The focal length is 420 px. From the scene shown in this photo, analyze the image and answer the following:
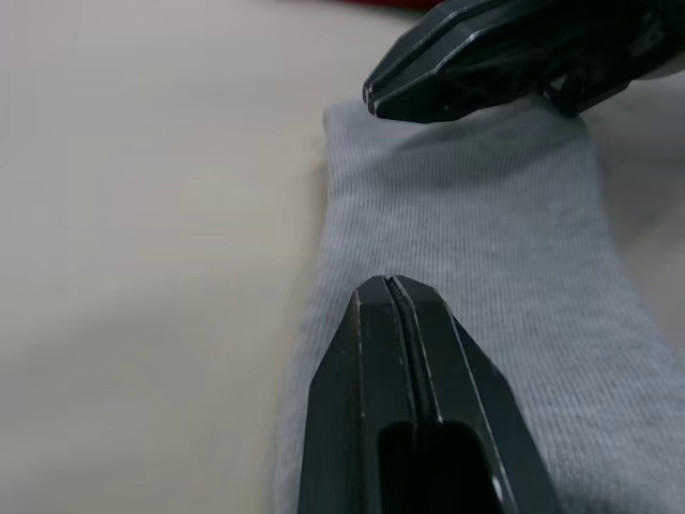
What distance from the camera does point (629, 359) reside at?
89mm

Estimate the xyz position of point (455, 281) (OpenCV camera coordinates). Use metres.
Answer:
(0.028, 0.006, 0.106)

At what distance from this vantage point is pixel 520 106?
0.148m

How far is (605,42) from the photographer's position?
0.129 meters

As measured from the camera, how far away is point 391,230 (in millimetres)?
117

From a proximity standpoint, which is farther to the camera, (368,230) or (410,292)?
(368,230)

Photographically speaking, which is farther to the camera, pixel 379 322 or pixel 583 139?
pixel 583 139

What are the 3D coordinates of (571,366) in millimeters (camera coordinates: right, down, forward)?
(48, 23, 88)

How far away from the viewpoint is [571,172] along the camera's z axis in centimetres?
13.2

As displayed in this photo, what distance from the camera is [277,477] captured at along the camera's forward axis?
8.3 cm

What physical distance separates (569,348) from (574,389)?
0.011 meters

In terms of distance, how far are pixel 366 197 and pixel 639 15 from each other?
0.099 metres

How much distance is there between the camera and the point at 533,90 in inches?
5.54

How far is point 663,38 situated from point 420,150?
0.278ft

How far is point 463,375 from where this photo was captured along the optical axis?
0.063 metres

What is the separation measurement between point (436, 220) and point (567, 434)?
0.063m

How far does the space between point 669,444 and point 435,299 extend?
50 millimetres

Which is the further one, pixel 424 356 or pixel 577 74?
pixel 577 74

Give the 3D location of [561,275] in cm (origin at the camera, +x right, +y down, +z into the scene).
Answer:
(5.6, 0.5, 10.8)

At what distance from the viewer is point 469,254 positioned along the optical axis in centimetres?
11.3

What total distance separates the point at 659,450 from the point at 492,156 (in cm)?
9.0
